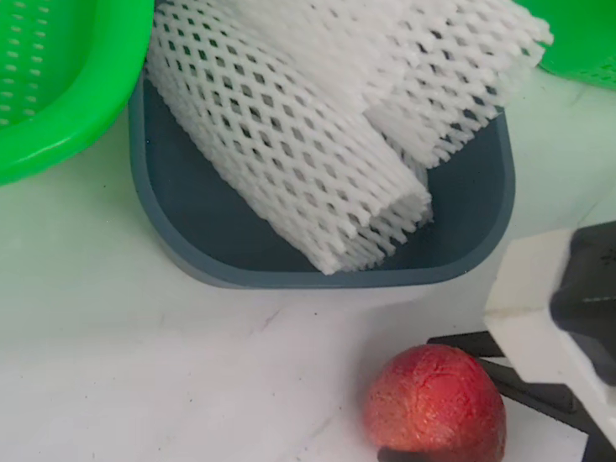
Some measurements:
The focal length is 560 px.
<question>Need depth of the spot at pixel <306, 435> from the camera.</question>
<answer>10.3 in</answer>
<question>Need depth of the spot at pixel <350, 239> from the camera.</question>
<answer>8.4 in</answer>
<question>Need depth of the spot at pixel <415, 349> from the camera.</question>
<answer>9.5 in</answer>
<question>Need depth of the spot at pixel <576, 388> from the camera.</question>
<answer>5.7 in</answer>
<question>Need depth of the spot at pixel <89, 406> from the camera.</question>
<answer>9.2 in</answer>
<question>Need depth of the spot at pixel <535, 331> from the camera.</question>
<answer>5.7 in</answer>
